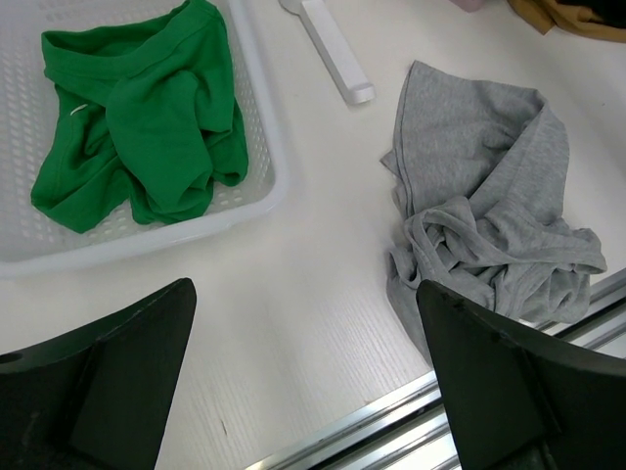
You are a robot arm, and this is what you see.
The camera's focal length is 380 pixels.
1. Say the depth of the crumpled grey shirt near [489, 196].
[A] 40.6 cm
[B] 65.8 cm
[A] 40.6 cm
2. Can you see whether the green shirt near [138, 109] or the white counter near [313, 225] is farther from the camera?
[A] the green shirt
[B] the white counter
[B] the white counter
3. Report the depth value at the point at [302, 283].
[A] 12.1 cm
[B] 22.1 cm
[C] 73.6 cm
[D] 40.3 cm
[D] 40.3 cm
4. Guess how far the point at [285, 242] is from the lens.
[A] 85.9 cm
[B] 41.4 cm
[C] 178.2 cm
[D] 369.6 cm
[B] 41.4 cm
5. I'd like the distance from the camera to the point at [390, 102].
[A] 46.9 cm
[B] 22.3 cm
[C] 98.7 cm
[A] 46.9 cm
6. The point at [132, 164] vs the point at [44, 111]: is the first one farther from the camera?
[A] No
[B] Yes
[A] No
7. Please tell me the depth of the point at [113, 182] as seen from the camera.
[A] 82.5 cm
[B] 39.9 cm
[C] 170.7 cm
[B] 39.9 cm
